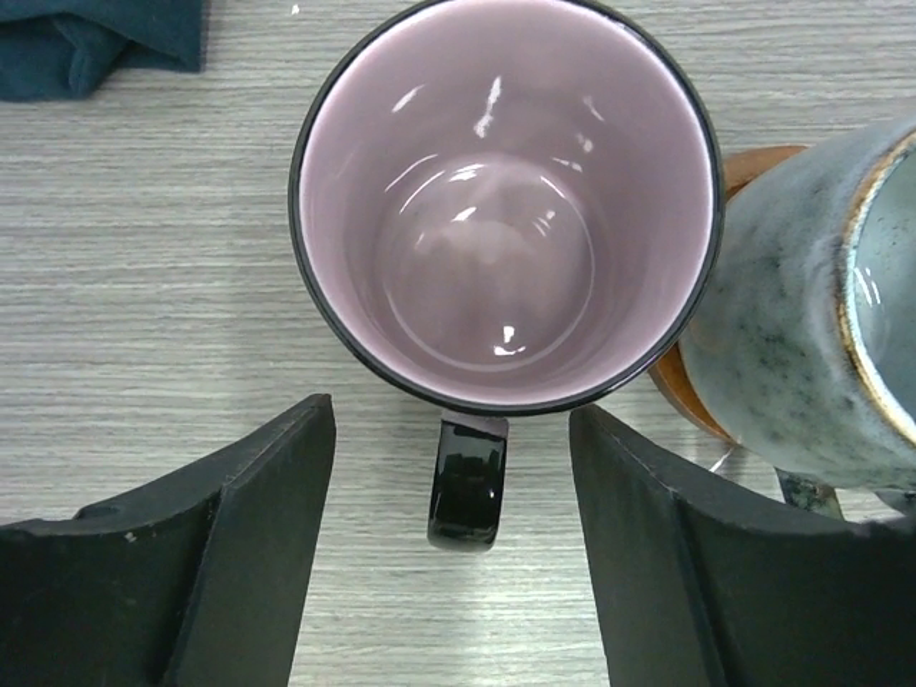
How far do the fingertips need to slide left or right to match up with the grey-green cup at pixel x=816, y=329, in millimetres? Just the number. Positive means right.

76

